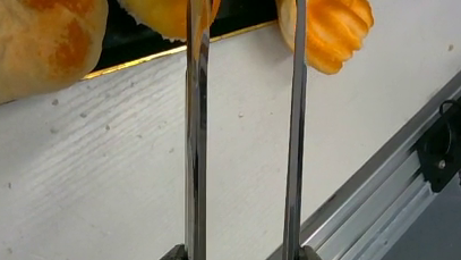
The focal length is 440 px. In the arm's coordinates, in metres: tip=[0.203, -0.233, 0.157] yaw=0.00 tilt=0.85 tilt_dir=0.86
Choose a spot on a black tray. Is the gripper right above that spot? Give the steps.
Black tray: pixel (247, 8)
Spot straight below the gripper: (107, 166)
Offset right in the picture ~ 0.098 m
Offset up in the picture ~ 0.097 m
Picture right, in the arm's axes = (cos(yaw), sin(yaw)) = (cos(0.00), sin(0.00)) = (1.000, 0.000)
Picture up, in the arm's axes = (-sin(yaw), cos(yaw)) = (0.000, 1.000)
Move = offset right * picture right + offset up * picture up = 0.098 * (1.000, 0.000) + 0.097 * (0.000, 1.000) = (0.098, 0.097) m
New position = tip + move = (0.203, -0.233) + (0.098, 0.097) = (0.301, -0.136) m
Distance to move = sqrt(0.098**2 + 0.097**2) = 0.138 m
Lined up (within 0.02 m)? 0.138 >= 0.02, so no
